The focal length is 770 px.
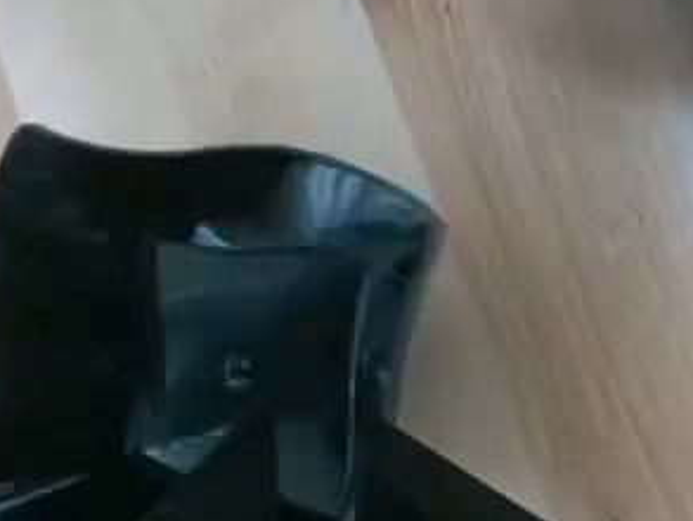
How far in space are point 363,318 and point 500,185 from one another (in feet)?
0.125

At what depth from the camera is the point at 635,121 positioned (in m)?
0.140

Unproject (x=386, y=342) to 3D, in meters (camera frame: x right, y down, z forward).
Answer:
(0.006, 0.014, 0.133)

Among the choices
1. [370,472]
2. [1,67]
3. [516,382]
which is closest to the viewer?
[370,472]

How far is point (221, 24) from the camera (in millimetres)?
164

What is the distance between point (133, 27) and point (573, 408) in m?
0.122

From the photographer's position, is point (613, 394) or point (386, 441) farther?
point (613, 394)

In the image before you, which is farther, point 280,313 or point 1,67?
point 1,67

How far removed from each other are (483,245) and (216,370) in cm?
5.5

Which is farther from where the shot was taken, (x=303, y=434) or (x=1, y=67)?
(x=1, y=67)

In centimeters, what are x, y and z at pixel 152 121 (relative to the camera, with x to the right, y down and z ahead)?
(-4.4, -3.1, 16.9)

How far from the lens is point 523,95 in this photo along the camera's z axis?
14.6cm

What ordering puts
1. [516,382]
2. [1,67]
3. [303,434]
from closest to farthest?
[303,434] < [516,382] < [1,67]

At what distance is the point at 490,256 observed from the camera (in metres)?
0.147

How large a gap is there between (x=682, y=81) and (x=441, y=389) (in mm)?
67

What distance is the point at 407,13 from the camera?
0.152m

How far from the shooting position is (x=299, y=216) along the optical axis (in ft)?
0.450

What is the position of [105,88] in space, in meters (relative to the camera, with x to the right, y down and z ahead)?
(-0.056, -0.040, 0.173)

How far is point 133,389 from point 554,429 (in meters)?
0.077

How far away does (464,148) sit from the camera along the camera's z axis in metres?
0.149

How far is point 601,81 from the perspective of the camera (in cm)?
14.2

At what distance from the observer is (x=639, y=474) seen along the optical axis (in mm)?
140

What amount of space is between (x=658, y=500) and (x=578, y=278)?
0.041 meters
